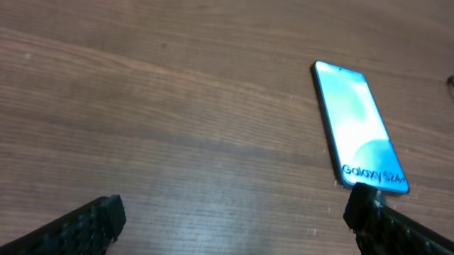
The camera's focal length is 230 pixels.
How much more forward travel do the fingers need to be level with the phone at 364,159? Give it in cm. 11.1 cm
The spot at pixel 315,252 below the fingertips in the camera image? Yes
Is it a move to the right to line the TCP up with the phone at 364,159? Yes
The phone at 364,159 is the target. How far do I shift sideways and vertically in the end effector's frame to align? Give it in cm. Right: 13.0 cm and down: 5.0 cm
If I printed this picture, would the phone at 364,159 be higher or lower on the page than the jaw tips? Higher
